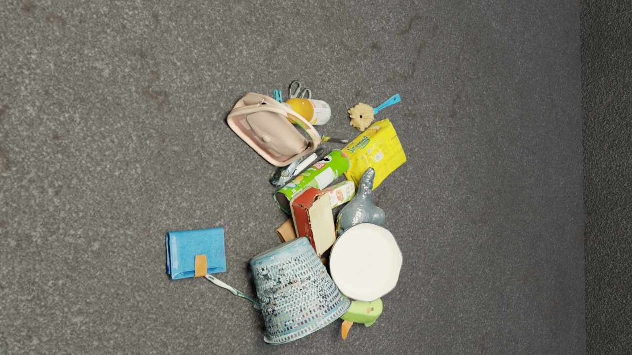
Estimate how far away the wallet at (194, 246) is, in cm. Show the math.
Edges: (166, 253), (225, 253)
True size ≈ 13.2 cm
Apparent size = 225 - 166 = 59 px
Focal length ≈ 450 px
Distance = focal length × true size / apparent size = 450 × 13.2 / 59 = 100.7 cm
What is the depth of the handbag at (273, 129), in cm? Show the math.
Edges: (238, 99), (305, 155)
True size ≈ 20.1 cm
Apparent size = √((305 - 238)² + (155 - 99)²) = 87 px
Distance = focal length × true size / apparent size = 450 × 20.1 / 87 = 104.0 cm
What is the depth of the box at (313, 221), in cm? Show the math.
Edges: (309, 188), (319, 256)
True size ≈ 17.4 cm
Apparent size = √((319 - 309)² + (256 - 188)²) = 69 px
Distance = focal length × true size / apparent size = 450 × 17.4 / 69 = 113.5 cm
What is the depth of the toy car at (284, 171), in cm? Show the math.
Edges: (302, 156), (274, 186)
True size ≈ 10.6 cm
Apparent size = √((302 - 274)² + (186 - 156)²) = 41 px
Distance = focal length × true size / apparent size = 450 × 10.6 / 41 = 116.3 cm
